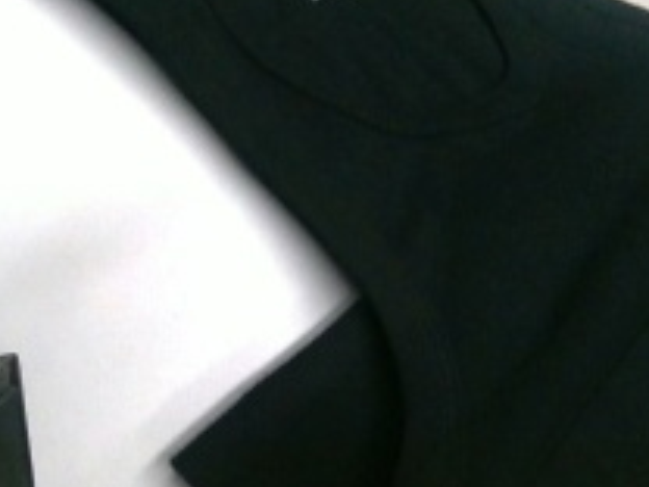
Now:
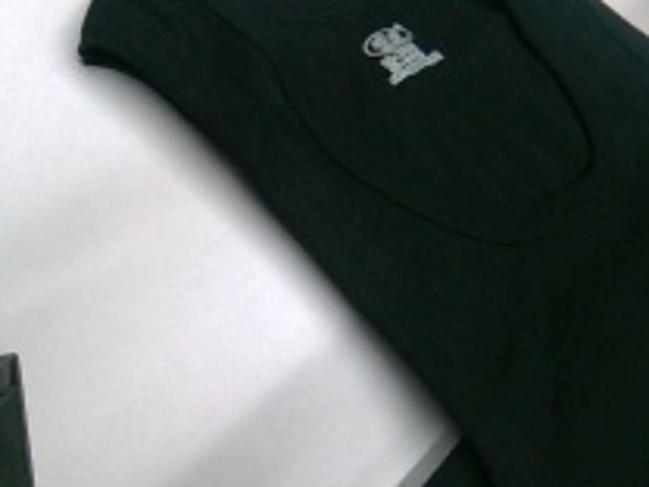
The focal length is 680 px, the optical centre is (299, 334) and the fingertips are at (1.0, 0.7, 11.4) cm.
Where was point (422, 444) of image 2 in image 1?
[323, 302]
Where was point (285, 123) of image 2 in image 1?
[203, 23]
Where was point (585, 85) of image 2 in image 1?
[501, 8]
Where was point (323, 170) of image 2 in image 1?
[238, 64]
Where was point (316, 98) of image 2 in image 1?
[236, 4]
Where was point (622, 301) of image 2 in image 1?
[524, 187]
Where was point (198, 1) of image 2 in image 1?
out of view
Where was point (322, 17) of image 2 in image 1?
out of view
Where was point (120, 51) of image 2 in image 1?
out of view
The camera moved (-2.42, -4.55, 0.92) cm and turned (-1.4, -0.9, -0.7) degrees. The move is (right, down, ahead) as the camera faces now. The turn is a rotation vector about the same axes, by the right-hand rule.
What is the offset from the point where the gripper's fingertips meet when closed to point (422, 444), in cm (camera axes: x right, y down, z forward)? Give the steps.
Same point in image 1: (323, 302)
Lens distortion: small
Corrected for the turn = (323, 302) rotated by (1.4, 0.9, 0.7) degrees = (334, 286)
Parallax in y = 286 - 444 = -158 px
Pixels from centre = 286 - 334 = -48 px
Depth = (focal length * move down - pixels from centre * move ahead) / parallax = (680 * (-4.55) - (-48) * 0.92) / (-158) = (-3094 - (-44.16)) / (-158) = -3049.84 / (-158) = 19.3 cm
Right of the camera = (x - centre x) * depth / focal length = (422 - 299) * 19.3 / 680 = 3.5 cm
Down from the camera = (y - centre y) * depth / focal length = (444 - 334) * 19.3 / 680 = 3.1 cm
From the fingertips = (right, down, depth) - fingertips = (3.5, 3.1, 19.3) - (1.0, 0.7, 11.4) = (2.5, 2.4, 7.9) cm
Between the fingers? no
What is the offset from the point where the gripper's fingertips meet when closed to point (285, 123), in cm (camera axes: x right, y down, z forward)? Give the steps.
Same point in image 1: (203, 23)
Lens distortion: small
Corrected for the turn = (203, 23) rotated by (1.4, 0.9, 0.7) degrees = (217, 2)
Parallax in y = 2 - 123 = -121 px
Pixels from centre = 2 - 334 = -332 px
Depth = (focal length * move down - pixels from centre * move ahead) / parallax = (680 * (-4.55) - (-332) * 0.92) / (-121) = (-3094 - (-305.44)) / (-121) = -2788.56 / (-121) = 23.0 cm
Right of the camera = (x - centre x) * depth / focal length = (285 - 299) * 23.0 / 680 = -0.5 cm
Down from the camera = (y - centre y) * depth / focal length = (123 - 334) * 23.0 / 680 = -7.1 cm
From the fingertips = (right, down, depth) - fingertips = (-0.5, -7.1, 23.0) - (1.0, 0.7, 11.4) = (-1.5, -7.8, 11.6) cm
Between the fingers? no
